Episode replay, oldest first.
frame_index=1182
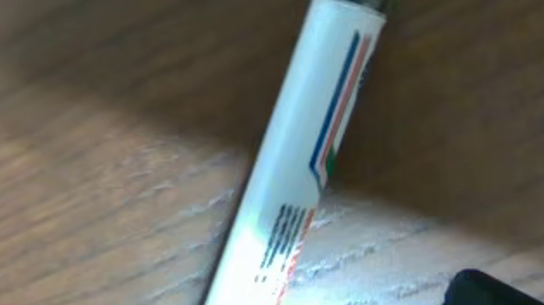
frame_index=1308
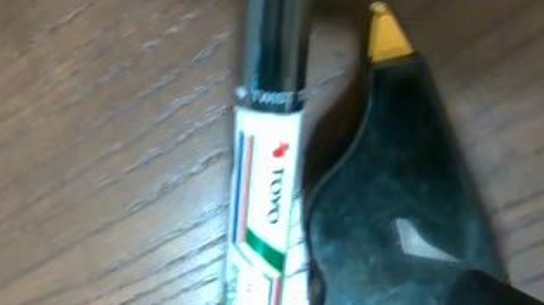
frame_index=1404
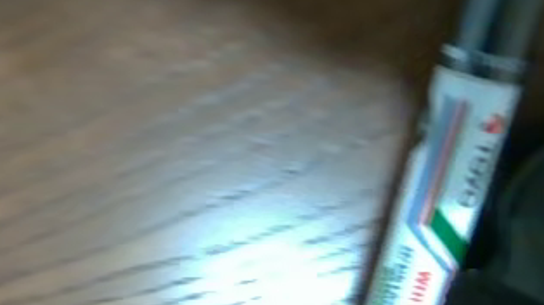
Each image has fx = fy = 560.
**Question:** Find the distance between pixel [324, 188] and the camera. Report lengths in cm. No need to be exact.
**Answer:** The camera is 14 cm from pixel [324, 188].

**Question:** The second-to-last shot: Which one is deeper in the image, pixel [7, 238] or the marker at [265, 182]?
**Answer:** Pixel [7, 238] is farther.

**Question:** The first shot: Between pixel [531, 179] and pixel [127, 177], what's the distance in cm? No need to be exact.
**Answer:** Around 9 cm, point to point.

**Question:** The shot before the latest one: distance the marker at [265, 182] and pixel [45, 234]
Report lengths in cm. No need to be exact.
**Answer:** I'd say 7 cm.

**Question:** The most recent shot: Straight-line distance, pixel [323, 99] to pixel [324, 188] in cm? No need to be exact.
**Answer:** approx 2 cm

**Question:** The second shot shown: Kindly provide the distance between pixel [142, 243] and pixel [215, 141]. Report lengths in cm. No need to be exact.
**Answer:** Around 4 cm.

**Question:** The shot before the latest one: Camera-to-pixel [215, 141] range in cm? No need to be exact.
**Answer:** 14 cm from the camera.

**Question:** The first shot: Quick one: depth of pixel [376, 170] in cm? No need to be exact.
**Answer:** Its depth is about 13 cm.

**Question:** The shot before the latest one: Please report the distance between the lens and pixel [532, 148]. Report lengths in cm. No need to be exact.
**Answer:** 14 cm or so.

